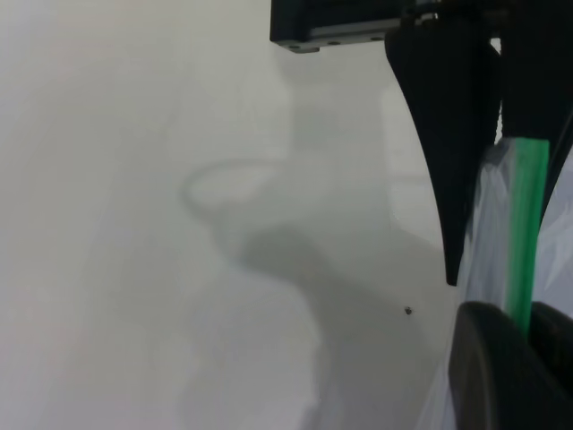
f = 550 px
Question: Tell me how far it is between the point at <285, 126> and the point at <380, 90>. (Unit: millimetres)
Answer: 68 millimetres.

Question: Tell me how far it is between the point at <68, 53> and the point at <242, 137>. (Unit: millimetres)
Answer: 130 millimetres.

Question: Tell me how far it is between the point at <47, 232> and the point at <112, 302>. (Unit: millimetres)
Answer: 56 millimetres.

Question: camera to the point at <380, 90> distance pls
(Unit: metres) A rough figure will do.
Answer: 0.36 metres.

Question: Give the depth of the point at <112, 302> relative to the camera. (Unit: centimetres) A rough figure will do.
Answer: 30 centimetres.

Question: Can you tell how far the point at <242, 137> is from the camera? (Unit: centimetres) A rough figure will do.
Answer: 34 centimetres.

